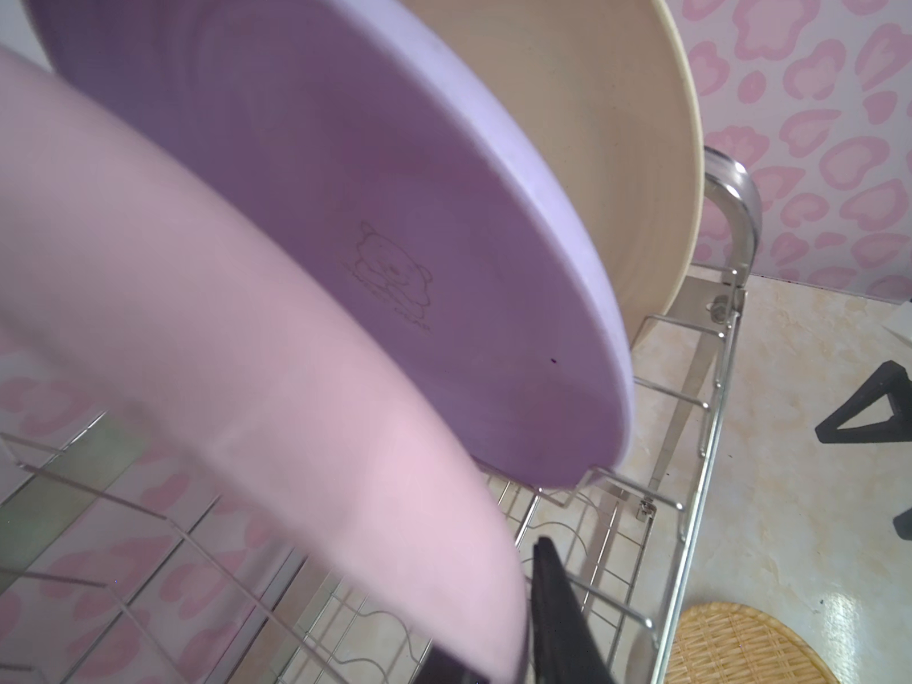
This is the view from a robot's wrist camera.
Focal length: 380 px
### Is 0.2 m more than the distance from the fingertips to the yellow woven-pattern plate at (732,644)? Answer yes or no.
No

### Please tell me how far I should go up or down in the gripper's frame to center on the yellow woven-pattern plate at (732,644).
Down 0.323 m

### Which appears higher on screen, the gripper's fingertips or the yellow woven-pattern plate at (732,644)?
The gripper's fingertips

